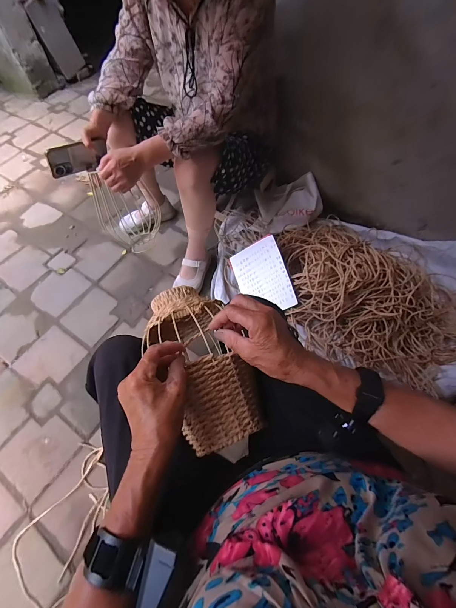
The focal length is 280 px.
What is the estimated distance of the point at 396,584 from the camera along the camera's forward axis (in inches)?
6.85

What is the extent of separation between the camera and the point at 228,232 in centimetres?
122.8

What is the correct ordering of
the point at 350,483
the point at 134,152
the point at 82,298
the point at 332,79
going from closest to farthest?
the point at 350,483 < the point at 134,152 < the point at 332,79 < the point at 82,298

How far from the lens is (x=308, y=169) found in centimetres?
119.9

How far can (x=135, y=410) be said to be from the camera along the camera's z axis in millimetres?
303

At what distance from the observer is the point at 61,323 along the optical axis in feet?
3.43

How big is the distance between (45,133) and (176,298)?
1.96 metres

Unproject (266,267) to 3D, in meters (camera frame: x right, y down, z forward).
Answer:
(0.136, -0.127, 0.981)

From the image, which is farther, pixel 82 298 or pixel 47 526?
pixel 82 298

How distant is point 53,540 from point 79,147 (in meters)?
1.03

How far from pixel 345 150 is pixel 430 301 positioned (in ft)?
2.12

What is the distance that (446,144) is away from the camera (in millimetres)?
870

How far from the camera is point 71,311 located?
107.1 centimetres

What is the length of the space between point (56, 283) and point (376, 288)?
1232mm

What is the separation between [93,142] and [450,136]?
104.8 cm

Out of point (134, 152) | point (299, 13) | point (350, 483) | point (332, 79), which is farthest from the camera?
point (332, 79)

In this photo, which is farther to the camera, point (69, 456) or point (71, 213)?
point (71, 213)

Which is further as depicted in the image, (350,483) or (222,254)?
(222,254)

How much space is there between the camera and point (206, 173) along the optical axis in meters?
0.80

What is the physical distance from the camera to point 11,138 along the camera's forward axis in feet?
5.61

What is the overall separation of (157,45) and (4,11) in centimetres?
159.6

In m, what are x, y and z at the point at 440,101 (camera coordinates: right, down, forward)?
(0.607, -0.578, 0.796)

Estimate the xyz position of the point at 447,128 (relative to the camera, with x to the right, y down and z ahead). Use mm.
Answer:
(659, -527, 836)
